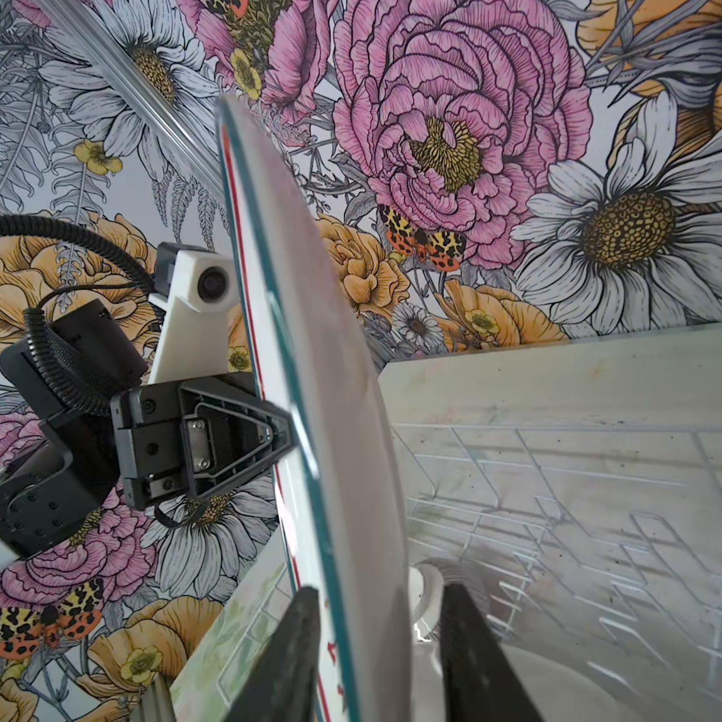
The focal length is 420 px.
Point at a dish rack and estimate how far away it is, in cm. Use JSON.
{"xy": [632, 537], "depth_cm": 38.0}
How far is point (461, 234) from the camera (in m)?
0.61
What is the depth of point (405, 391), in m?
0.84
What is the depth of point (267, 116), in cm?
67.1
